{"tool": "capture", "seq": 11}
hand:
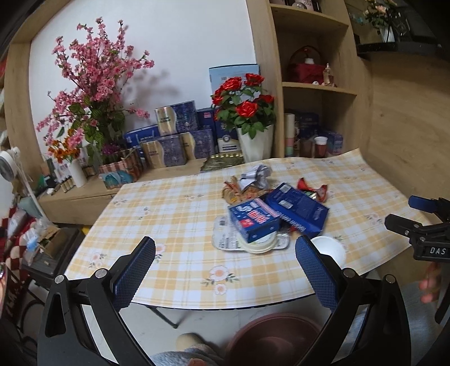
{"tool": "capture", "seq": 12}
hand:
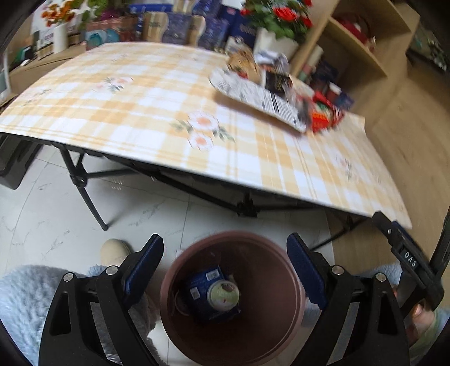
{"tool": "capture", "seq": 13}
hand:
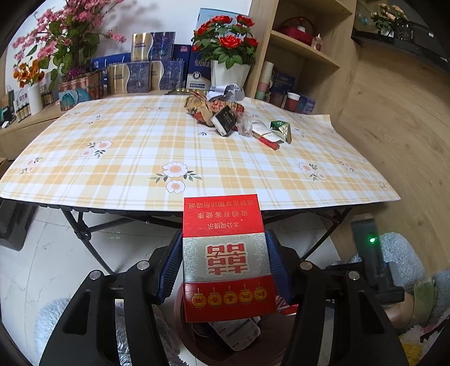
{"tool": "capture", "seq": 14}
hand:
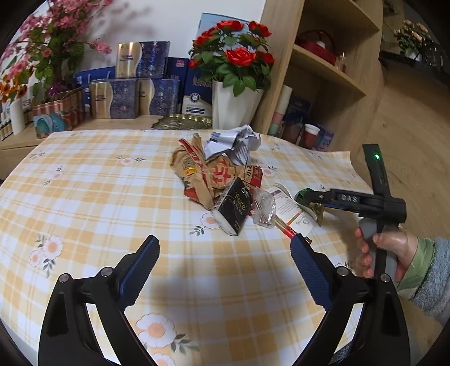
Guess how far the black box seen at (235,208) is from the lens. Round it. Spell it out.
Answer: twenty-two centimetres
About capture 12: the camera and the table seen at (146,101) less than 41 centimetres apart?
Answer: yep
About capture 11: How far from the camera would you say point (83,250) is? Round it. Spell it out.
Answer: thirty-nine centimetres
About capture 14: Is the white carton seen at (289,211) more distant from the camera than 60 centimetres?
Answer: nope
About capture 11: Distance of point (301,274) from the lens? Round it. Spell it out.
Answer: thirty centimetres
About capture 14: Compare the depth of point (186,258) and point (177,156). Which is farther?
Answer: point (177,156)
